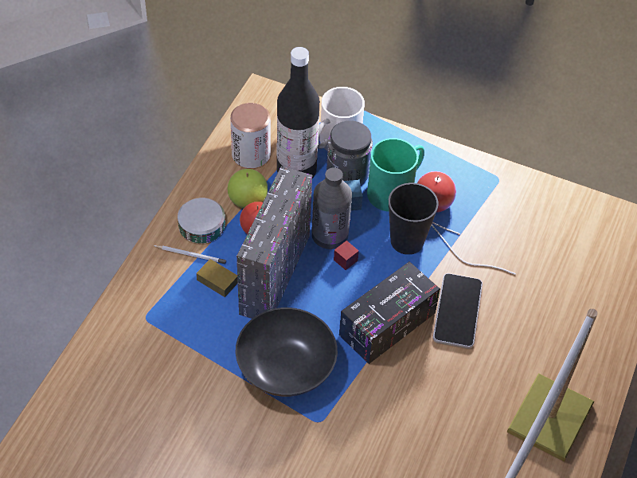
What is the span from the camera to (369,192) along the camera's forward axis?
2.140 m

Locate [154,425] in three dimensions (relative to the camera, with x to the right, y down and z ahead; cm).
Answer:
(-26.5, 30.0, 185.6)

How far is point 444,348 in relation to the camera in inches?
77.25

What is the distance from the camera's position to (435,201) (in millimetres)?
2018

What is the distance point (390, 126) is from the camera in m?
2.269

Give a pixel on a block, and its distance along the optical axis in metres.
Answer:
(216, 277), 2.009 metres

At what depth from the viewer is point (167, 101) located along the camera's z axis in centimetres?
355.4

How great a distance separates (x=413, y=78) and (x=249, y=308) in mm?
1850

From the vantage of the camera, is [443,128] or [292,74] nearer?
[292,74]

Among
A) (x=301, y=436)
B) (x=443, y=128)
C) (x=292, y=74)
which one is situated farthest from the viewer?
(x=443, y=128)

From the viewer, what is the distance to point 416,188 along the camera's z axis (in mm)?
2039

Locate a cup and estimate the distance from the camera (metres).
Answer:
[414,209], 2.075 metres

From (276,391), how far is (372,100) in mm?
1849

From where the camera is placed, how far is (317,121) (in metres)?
2.066

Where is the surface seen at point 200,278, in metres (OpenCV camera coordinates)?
(-0.207, 0.069, 2.017)

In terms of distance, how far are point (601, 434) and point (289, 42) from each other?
2.162 meters

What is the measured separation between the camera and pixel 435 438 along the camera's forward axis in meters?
1.858

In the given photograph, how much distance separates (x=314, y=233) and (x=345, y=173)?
139mm

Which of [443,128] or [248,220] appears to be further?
[443,128]
